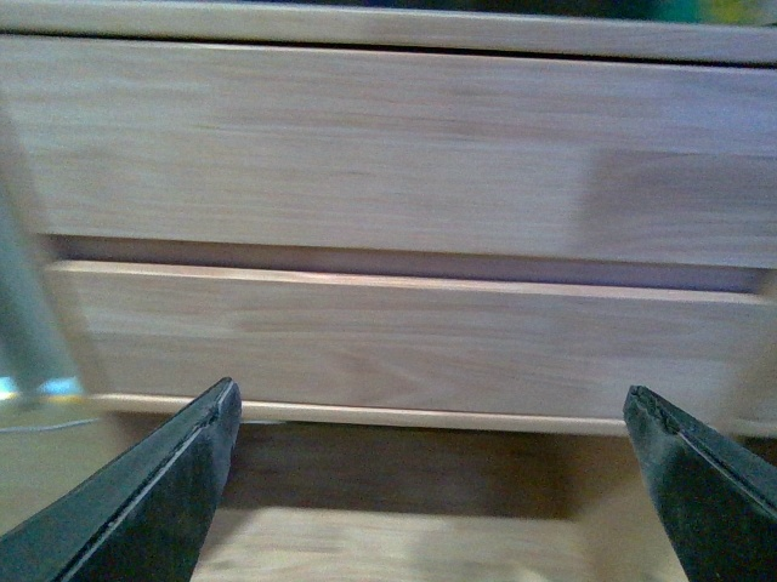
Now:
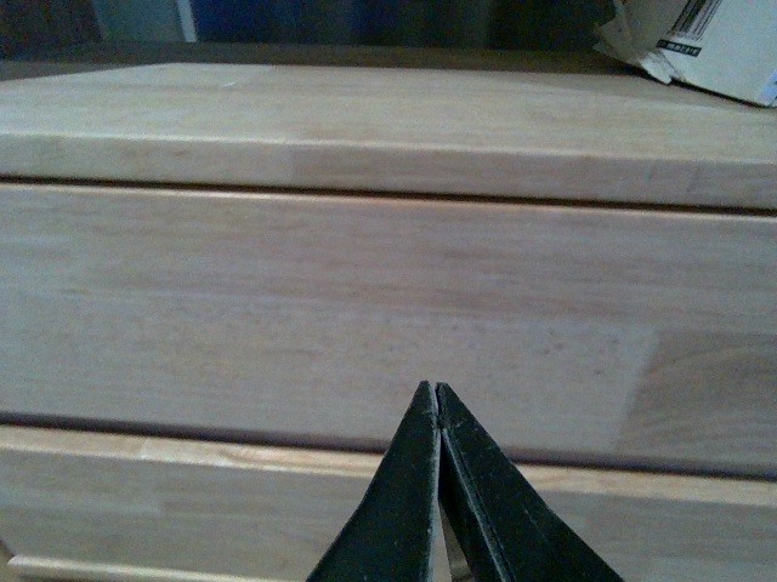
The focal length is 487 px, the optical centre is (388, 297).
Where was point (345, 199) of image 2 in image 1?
[396, 52]
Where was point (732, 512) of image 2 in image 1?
[650, 303]
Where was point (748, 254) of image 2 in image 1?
[642, 89]
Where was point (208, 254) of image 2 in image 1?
[303, 94]
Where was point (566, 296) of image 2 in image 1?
[533, 123]
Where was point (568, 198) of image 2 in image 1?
[533, 50]
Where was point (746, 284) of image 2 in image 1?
[643, 112]
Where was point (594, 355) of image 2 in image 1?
[552, 171]
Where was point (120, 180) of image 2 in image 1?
[250, 42]
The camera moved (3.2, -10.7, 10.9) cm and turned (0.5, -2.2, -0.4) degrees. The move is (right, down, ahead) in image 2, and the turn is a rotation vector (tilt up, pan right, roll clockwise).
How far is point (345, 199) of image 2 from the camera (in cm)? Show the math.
Match in image 1: (396, 52)
Lens distortion: small
Without the rotation = (396, 52) rotated by (-0.5, 2.2, 0.4) degrees = (416, 57)
Parallax in y = 57 - 199 = -142 px
Pixels from centre = 57 - 297 = -240 px
Depth = (focal length * move down - pixels from centre * move ahead) / parallax = (487 * (-10.7) - (-240) * 10.9) / (-142) = (-5210.9 - (-2616)) / (-142) = -2594.9 / (-142) = 18.3 cm
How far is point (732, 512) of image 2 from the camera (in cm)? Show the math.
Match in image 1: (650, 303)
Lens distortion: small
Without the rotation = (650, 303) rotated by (-0.5, 2.2, 0.4) degrees = (675, 309)
Parallax in y = 309 - 512 = -203 px
Pixels from centre = 309 - 297 = 12 px
Depth = (focal length * move down - pixels from centre * move ahead) / parallax = (487 * (-10.7) - 12 * 10.9) / (-203) = (-5210.9 - 130.8) / (-203) = -5341.7 / (-203) = 26.3 cm
